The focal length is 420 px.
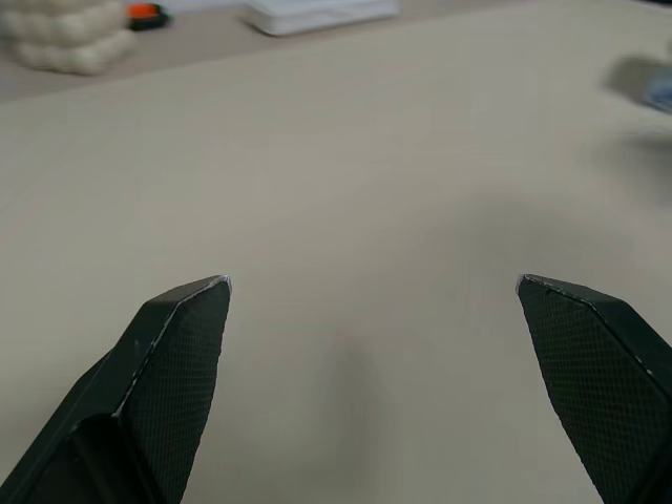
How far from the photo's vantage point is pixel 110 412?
5.5cm

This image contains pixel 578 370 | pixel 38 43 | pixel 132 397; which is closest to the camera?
pixel 132 397

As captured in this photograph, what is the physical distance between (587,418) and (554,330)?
0.060 ft

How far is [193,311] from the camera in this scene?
0.08 metres

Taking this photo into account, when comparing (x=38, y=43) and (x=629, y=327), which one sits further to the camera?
(x=38, y=43)

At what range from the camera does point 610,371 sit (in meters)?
0.07

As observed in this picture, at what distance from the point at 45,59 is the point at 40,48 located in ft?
0.03

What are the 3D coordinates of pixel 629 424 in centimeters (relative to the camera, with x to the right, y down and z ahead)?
(4.6, 2.7, 6.4)

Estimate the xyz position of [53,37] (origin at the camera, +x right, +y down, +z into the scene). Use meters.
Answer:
(-0.277, -0.212, 0.401)

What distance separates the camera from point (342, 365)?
15.4 centimetres

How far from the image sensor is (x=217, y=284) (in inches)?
3.75

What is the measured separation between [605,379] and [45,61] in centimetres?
53.3

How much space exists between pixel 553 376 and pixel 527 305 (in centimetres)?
1.8

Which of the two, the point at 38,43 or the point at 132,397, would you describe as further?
the point at 38,43

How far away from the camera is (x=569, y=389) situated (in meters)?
0.08

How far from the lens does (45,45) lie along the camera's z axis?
409 millimetres

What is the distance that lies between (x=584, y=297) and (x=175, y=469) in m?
0.08

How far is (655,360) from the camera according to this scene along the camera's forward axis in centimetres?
6.2

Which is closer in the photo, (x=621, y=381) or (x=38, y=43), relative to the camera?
(x=621, y=381)

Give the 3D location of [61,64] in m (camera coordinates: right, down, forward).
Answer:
(-0.277, -0.191, 0.414)

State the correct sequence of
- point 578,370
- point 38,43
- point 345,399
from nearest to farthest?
point 578,370, point 345,399, point 38,43

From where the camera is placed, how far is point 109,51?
0.43 m

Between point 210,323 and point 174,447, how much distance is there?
0.086 feet
